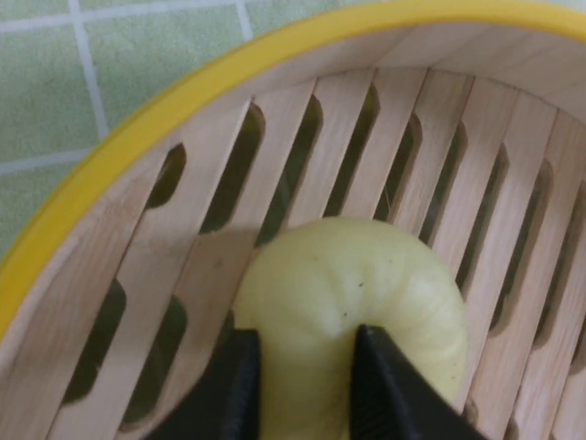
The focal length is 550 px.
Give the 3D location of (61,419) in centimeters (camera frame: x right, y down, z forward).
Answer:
(-5.0, 4.3, 11.9)

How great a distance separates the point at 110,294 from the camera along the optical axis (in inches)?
5.02

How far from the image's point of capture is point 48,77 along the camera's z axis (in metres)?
0.158

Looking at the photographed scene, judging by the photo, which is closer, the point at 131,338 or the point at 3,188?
the point at 131,338

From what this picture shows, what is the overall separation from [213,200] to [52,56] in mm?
67

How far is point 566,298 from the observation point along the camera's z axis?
0.162 meters

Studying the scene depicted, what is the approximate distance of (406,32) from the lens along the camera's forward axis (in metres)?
0.137

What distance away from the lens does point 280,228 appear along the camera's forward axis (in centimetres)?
14.2

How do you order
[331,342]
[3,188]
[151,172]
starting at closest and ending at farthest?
[331,342], [151,172], [3,188]

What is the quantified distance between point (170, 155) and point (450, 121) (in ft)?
0.254

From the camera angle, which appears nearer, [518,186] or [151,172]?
[151,172]

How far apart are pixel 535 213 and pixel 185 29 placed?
0.386 feet

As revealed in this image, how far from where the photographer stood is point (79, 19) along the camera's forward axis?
0.161 metres

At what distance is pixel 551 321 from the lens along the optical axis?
0.161m

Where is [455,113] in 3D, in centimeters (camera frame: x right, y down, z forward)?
(4.5, -3.0, 15.6)

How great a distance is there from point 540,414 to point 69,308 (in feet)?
0.420

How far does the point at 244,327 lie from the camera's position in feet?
0.375

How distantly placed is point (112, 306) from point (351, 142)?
0.075 meters

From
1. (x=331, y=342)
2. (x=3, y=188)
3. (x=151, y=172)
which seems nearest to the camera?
(x=331, y=342)

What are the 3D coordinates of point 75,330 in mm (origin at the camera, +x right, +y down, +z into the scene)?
(-48, 25, 122)

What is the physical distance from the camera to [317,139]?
146 millimetres

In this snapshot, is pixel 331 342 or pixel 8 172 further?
pixel 8 172

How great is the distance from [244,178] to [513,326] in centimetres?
8.6
